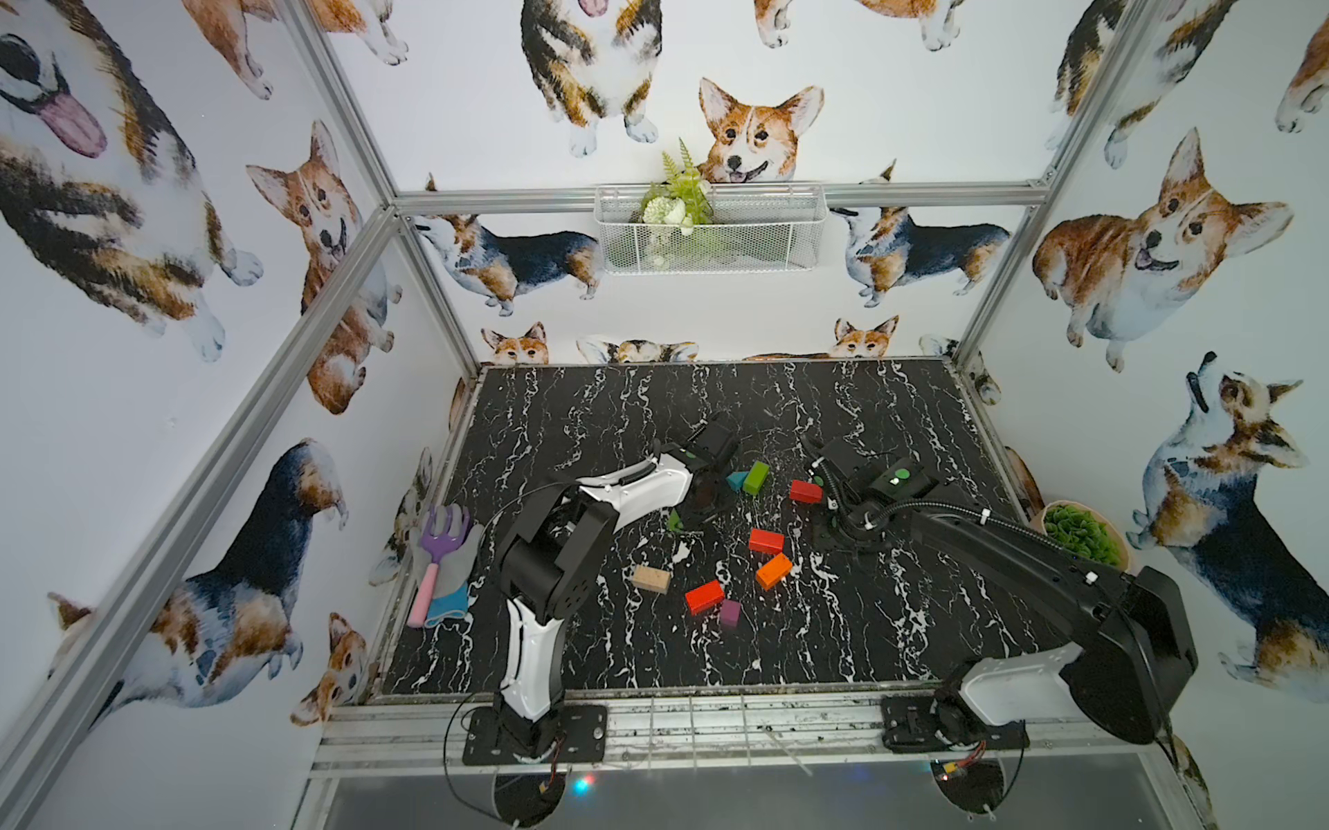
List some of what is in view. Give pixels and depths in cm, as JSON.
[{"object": "red block", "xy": [701, 599], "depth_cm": 85.6}, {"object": "red block", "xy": [762, 541], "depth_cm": 92.3}, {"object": "purple cube block", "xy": [731, 610], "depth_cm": 86.2}, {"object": "natural wood block", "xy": [654, 579], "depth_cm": 87.7}, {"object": "orange block", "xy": [775, 571], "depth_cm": 88.8}]
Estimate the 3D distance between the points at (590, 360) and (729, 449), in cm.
58.8
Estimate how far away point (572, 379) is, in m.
1.23
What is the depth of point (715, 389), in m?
1.19
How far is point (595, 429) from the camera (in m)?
1.12
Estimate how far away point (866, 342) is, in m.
1.26
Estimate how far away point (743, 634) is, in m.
0.85
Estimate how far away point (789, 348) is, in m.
1.27
